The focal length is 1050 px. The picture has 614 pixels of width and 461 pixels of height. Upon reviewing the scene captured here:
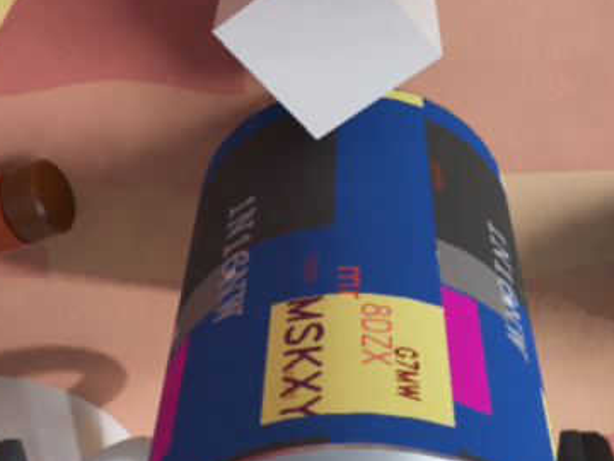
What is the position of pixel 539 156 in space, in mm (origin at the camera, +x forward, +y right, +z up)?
(247, 56, 18)

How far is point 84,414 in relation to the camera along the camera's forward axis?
303 mm

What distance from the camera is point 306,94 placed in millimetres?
203

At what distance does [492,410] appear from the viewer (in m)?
0.167

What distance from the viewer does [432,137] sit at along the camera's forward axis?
0.726ft

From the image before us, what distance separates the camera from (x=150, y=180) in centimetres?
25.6

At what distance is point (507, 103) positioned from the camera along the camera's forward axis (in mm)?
238

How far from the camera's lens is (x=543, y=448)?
173 mm

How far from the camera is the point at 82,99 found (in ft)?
0.794

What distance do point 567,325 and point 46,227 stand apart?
138 millimetres

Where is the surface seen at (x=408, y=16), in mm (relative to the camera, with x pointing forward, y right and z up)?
(191, 19, 40)

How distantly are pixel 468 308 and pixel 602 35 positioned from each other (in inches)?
3.16
